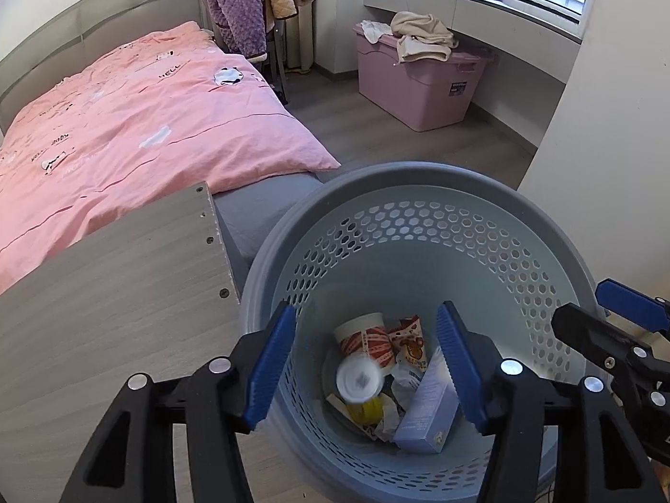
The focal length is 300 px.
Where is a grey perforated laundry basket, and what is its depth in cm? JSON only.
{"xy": [394, 239], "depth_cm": 29.4}
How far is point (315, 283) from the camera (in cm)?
25.9
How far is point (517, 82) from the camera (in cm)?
130.4
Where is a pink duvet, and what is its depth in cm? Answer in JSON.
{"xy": [144, 125], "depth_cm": 49.4}
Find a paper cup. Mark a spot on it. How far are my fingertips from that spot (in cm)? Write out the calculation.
Where the fingertips would meet: at (364, 318), depth ≈ 13.1 cm
Paper cup: at (362, 334), depth ≈ 34.8 cm
Forward = object depth − fingertip depth = 34.8 − 13.1 = 21.7 cm
Right of the fingertips ≈ -0.3 cm
Down from the fingertips ≈ 7.9 cm
Straight-line distance = √(forward² + right² + down²) = √(21.7² + (-0.3)² + 7.9²) = 23.1 cm
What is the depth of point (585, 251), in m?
0.807
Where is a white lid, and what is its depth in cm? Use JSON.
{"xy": [360, 378], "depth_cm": 31.7}
